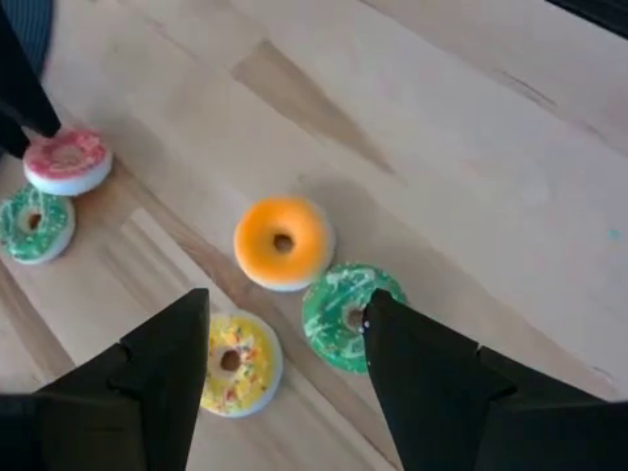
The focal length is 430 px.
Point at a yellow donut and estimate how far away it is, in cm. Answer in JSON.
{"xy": [244, 373], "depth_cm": 19.3}
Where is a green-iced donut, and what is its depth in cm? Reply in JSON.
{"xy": [336, 298], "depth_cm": 19.1}
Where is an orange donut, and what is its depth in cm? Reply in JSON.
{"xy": [284, 236], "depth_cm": 21.2}
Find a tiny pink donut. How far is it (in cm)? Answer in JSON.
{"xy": [66, 158], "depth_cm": 24.3}
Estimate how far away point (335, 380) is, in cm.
19.9
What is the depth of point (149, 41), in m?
0.281
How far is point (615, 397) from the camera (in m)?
0.170
